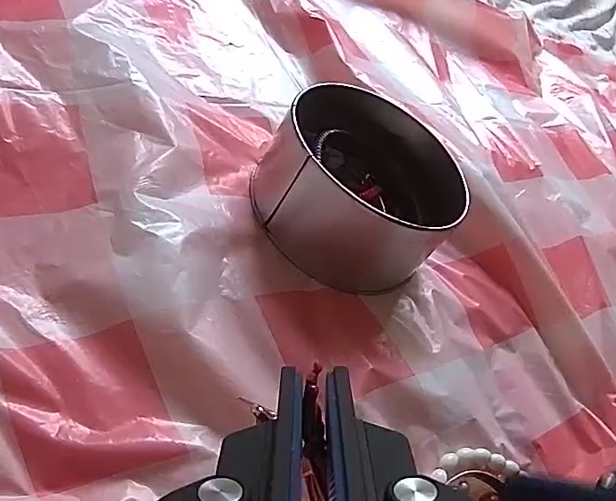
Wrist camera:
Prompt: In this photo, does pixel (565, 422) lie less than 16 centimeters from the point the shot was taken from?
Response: no

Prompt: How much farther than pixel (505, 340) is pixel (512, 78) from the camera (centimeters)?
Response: 22.7

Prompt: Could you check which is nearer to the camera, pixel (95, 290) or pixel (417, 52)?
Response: pixel (95, 290)

